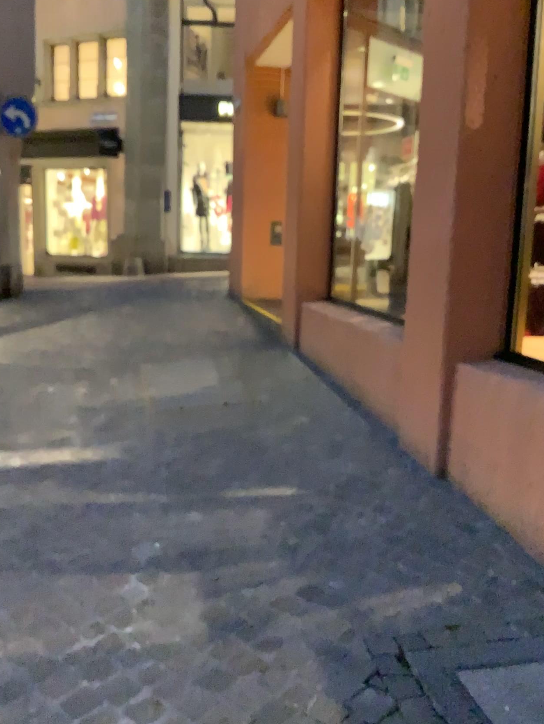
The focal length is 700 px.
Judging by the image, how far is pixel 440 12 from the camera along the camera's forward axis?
3306mm

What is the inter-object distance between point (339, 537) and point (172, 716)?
44.0 inches

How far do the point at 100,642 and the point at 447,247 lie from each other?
2266mm

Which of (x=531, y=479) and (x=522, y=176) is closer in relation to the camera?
(x=531, y=479)

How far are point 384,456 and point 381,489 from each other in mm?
442

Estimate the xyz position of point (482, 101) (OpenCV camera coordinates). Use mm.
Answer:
(960, -1190, 3172)

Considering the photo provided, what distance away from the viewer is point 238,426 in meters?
4.11

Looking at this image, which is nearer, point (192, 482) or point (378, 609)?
point (378, 609)

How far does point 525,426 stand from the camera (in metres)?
2.78

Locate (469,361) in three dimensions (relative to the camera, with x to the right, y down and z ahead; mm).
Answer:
(928, -2, 3319)

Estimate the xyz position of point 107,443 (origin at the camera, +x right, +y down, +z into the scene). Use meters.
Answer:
(-0.92, 0.45, 3.92)

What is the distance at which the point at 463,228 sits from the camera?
3.28 m

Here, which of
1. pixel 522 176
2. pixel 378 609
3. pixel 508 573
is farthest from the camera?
pixel 522 176

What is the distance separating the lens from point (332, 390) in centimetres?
476

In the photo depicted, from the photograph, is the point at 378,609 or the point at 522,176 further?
the point at 522,176

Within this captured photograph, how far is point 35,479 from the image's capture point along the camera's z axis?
136 inches

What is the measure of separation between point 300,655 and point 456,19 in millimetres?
2808

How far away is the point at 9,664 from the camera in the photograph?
2.08m

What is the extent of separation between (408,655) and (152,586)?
35.1 inches

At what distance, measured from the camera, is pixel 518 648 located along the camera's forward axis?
2.16 meters

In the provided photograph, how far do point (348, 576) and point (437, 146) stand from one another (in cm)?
207

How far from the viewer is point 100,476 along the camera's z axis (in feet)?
11.4

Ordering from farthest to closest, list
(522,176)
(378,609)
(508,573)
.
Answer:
(522,176), (508,573), (378,609)
